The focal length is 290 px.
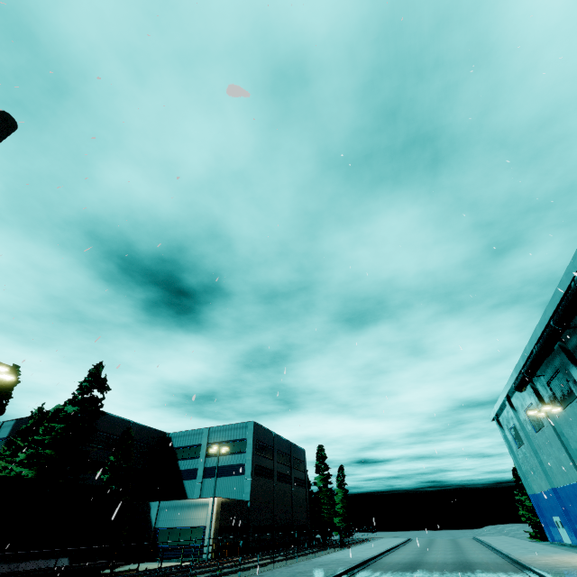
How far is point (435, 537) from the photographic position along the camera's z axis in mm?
59406

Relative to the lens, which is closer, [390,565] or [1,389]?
[390,565]

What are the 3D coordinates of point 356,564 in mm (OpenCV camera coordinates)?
(5253, 21326, 22266)

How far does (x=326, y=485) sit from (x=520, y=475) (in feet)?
151

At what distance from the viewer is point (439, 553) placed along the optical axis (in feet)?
104

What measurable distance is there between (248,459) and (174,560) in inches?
527

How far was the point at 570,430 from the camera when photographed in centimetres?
2706

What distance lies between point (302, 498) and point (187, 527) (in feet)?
98.9

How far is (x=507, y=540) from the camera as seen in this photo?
41969 millimetres

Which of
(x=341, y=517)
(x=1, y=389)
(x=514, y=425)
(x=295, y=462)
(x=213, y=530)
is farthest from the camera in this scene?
(x=341, y=517)

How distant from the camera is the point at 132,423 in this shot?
141ft

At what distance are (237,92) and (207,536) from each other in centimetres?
4087

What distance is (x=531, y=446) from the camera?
36.0 metres

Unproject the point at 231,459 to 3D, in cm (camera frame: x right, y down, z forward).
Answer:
(-845, 2520, 4256)

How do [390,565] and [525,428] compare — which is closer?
[390,565]

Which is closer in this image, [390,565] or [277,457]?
[390,565]

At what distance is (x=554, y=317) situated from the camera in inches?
861

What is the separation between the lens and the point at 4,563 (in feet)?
31.9

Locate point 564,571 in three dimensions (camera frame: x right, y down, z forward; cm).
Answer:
(1592, 1629, 1662)

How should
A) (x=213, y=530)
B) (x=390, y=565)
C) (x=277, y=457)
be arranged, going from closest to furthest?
(x=390, y=565) < (x=213, y=530) < (x=277, y=457)

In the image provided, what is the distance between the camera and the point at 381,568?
22281 millimetres

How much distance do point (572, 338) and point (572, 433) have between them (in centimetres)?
1084

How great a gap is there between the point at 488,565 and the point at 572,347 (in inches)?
712
